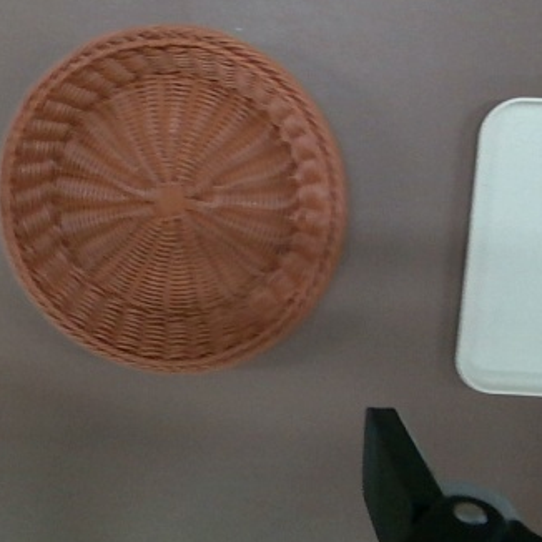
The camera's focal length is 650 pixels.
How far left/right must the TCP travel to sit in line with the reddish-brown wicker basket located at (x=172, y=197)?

For the fingers to line up with the reddish-brown wicker basket located at (x=172, y=197), the hand should shift 1.4in left.

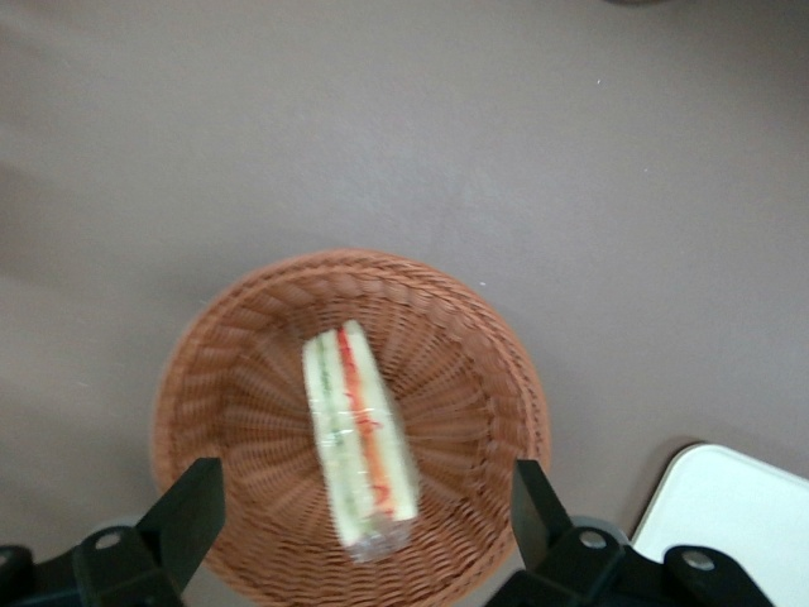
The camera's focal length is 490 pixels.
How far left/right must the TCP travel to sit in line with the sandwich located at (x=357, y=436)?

For the fingers to line up with the sandwich located at (x=357, y=436), the hand should shift 0.8in left.

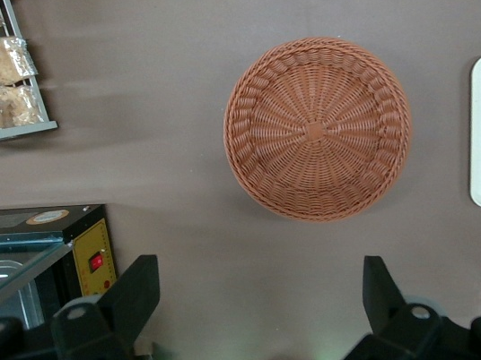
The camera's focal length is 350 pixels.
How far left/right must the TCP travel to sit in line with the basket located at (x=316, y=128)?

For the fingers to line up with the basket located at (x=316, y=128), the hand should shift 2.3in right.

